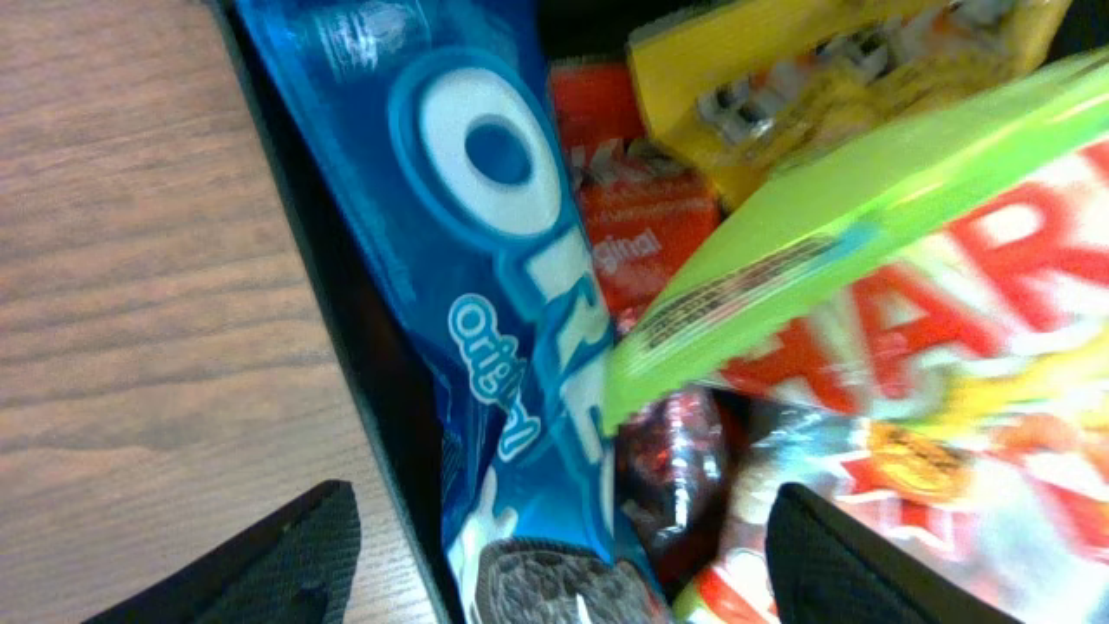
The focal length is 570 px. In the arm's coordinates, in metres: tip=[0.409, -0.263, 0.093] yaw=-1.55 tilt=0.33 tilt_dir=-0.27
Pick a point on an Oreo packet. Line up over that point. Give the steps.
Oreo packet: at (494, 260)
Spot straight below the gripper: (552, 503)
Offset right in the picture ≈ -0.010 m
Offset up in the picture ≈ 0.041 m
Picture right, in the arm's axes = (cos(yaw), sin(yaw)) = (cos(-1.55), sin(-1.55)) = (0.021, -1.000)
Picture up, in the arm's axes = (-sin(yaw), cos(yaw)) = (1.000, 0.021)
Move = offset right · picture right + offset up · picture up = -0.010 · (0.021, -1.000) + 0.041 · (1.000, 0.021) = (0.041, 0.011) m
Goal = tip + move = (0.409, -0.263) + (0.041, 0.011) = (0.450, -0.252) m
Distance to move = √(0.041² + 0.011²) = 0.042 m
Lined up before moving (within 0.02 m)? 0.042 ≥ 0.02, so no
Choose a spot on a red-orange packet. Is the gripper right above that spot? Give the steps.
Red-orange packet: at (617, 226)
Spot straight below the gripper: (552, 503)
Offset right in the picture ≈ 0.022 m
Offset up in the picture ≈ 0.048 m
Picture right, in the arm's axes = (cos(yaw), sin(yaw)) = (cos(-1.55), sin(-1.55)) = (0.021, -1.000)
Picture up, in the arm's axes = (-sin(yaw), cos(yaw)) = (1.000, 0.021)
Move = offset right · picture right + offset up · picture up = 0.022 · (0.021, -1.000) + 0.048 · (1.000, 0.021) = (0.048, -0.021) m
Goal = tip + move = (0.409, -0.263) + (0.048, -0.021) = (0.457, -0.284) m
Distance to move = √(0.048² + (-0.021)²) = 0.052 m
Lined up (within 0.02 m)? 0.052 ≥ 0.02, so no
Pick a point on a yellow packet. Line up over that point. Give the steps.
Yellow packet: at (832, 87)
Spot straight below the gripper: (552, 503)
Offset right in the picture ≈ 0.076 m
Offset up in the picture ≈ 0.083 m
Picture right, in the arm's axes = (cos(yaw), sin(yaw)) = (cos(-1.55), sin(-1.55)) = (0.021, -1.000)
Picture up, in the arm's axes = (-sin(yaw), cos(yaw)) = (1.000, 0.021)
Move = offset right · picture right + offset up · picture up = 0.076 · (0.021, -1.000) + 0.083 · (1.000, 0.021) = (0.085, -0.074) m
Goal = tip + move = (0.409, -0.263) + (0.085, -0.074) = (0.494, -0.337) m
Distance to move = √(0.085² + (-0.074)²) = 0.113 m
Lined up before moving (within 0.02 m)? 0.113 ≥ 0.02, so no
